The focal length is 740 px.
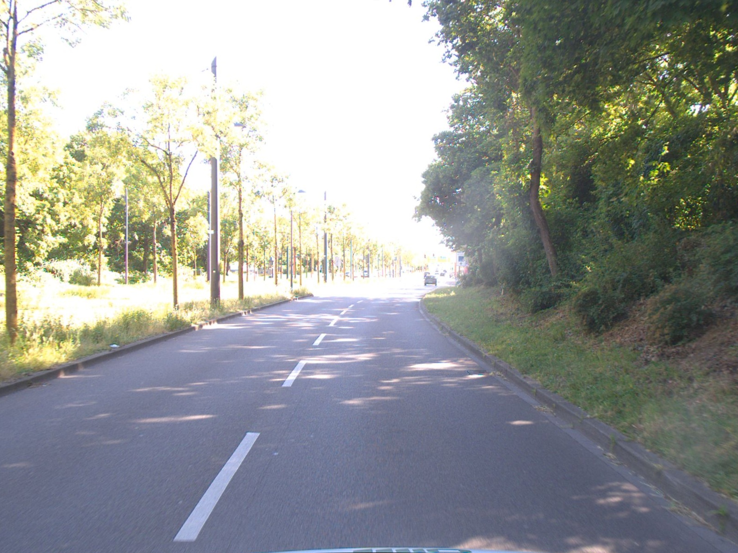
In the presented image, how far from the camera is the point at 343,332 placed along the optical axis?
64.0ft

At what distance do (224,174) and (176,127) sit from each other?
764 centimetres

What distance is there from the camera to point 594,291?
13.3m

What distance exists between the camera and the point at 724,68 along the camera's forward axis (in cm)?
918

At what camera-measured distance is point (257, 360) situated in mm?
13089

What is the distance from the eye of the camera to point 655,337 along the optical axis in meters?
10.3

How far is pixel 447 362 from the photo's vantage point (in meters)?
13.3

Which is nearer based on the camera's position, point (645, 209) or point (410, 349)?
point (410, 349)

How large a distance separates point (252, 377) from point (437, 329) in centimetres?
1080

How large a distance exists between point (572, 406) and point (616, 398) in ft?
1.61

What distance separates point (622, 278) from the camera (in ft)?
46.6

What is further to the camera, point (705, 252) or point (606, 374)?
point (705, 252)

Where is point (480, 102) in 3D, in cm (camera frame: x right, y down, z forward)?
(286, -425, 1909)

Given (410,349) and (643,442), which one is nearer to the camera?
(643,442)

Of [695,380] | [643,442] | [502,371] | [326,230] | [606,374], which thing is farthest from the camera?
[326,230]

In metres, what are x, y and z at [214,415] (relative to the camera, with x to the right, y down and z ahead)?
(-1.68, 1.44, 8.11)

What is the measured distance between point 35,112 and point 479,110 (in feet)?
67.2

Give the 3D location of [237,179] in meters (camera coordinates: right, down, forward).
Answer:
(-5.87, -4.14, 33.28)

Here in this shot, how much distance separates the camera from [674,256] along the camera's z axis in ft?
45.6

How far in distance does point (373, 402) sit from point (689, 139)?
14079 millimetres

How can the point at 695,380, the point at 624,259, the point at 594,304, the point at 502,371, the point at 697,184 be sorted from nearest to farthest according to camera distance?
1. the point at 695,380
2. the point at 502,371
3. the point at 594,304
4. the point at 624,259
5. the point at 697,184

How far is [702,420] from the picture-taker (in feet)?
21.2

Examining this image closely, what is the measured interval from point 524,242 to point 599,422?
14.4 metres
